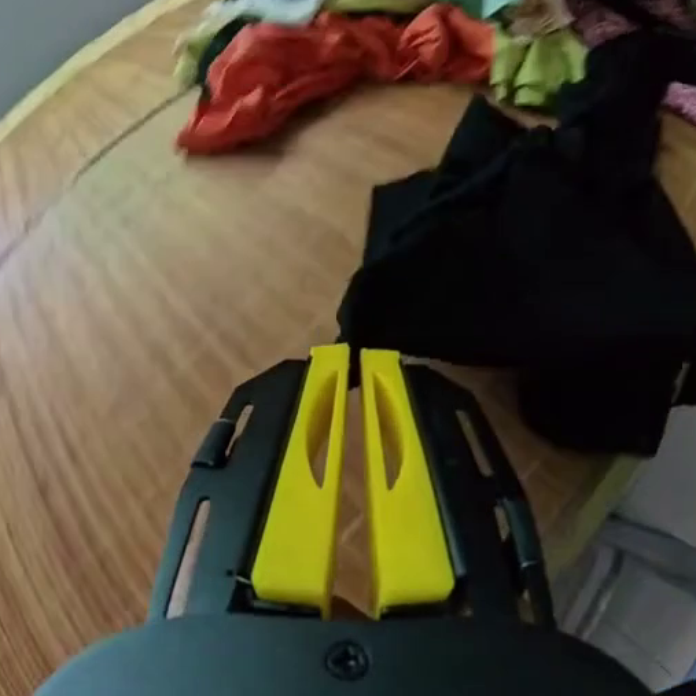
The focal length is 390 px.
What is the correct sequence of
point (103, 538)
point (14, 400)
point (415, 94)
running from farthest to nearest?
point (415, 94)
point (14, 400)
point (103, 538)

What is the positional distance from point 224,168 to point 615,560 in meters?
0.92

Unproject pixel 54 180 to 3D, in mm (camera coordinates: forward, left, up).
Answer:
(564, 552, 319)

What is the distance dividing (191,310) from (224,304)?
3.8cm

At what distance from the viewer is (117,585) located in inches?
11.04

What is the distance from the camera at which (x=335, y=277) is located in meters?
0.37

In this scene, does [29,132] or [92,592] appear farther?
[29,132]

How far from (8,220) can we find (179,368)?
1.977ft

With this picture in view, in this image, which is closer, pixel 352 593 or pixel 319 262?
pixel 352 593

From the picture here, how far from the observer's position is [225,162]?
1.533 ft

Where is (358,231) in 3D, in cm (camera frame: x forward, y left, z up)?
(38.3, -1.1, 11.9)

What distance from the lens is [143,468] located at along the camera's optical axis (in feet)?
1.06

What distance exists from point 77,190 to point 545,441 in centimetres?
74.0

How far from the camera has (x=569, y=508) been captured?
0.822 feet

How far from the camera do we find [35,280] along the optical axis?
46.1 cm

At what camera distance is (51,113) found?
28.87 inches

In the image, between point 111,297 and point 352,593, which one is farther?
point 111,297

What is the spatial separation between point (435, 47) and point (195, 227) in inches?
15.65

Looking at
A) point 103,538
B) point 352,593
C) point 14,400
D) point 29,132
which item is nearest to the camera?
point 352,593

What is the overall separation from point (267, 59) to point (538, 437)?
1.835 ft

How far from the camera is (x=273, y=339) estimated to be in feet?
1.15

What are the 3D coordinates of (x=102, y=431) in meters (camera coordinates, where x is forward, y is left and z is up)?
(0.346, 0.254, -0.085)

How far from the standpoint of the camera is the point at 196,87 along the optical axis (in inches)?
22.64
